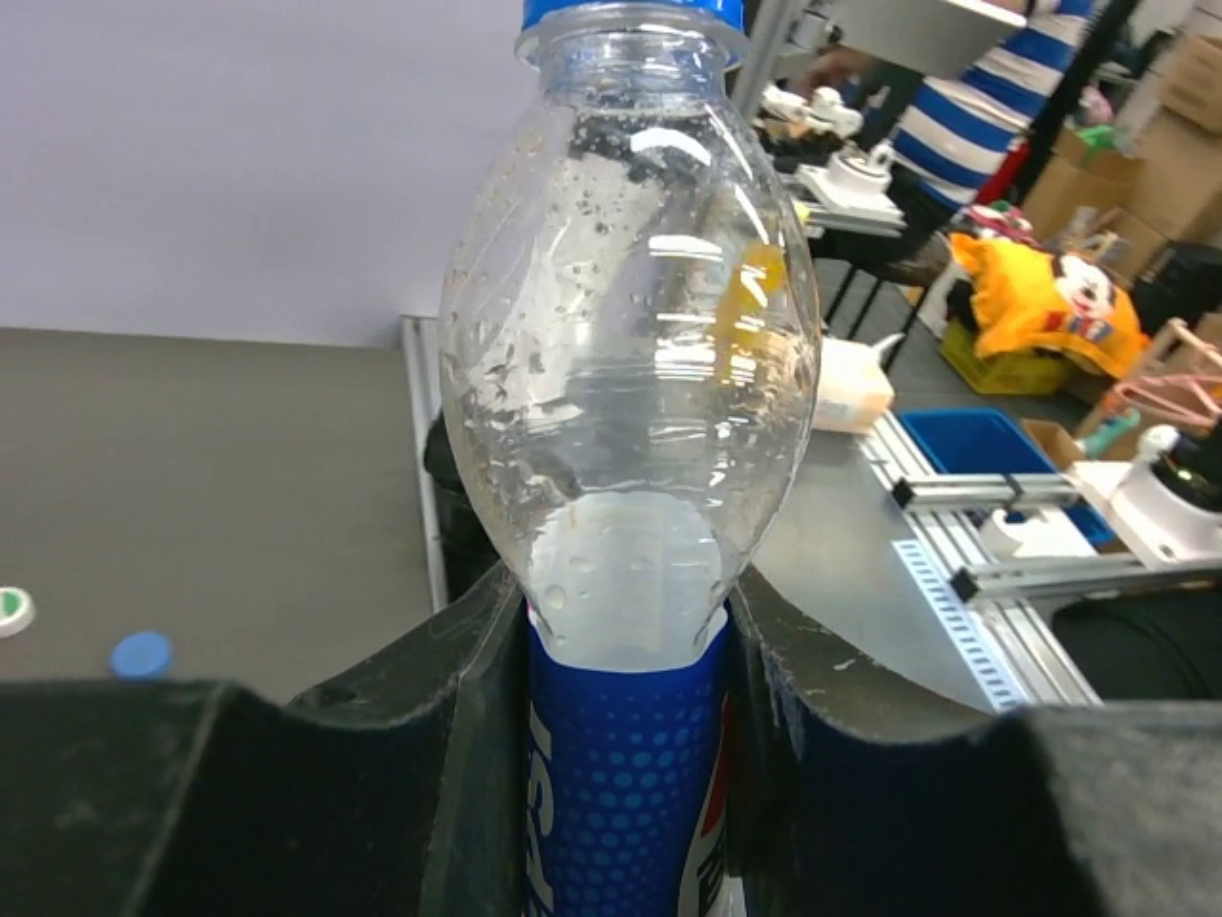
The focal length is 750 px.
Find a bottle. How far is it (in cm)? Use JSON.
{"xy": [631, 300], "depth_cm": 8.9}
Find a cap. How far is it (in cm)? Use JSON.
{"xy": [142, 654], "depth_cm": 48.1}
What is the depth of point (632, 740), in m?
0.091
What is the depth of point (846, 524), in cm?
77.8
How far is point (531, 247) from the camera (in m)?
0.091
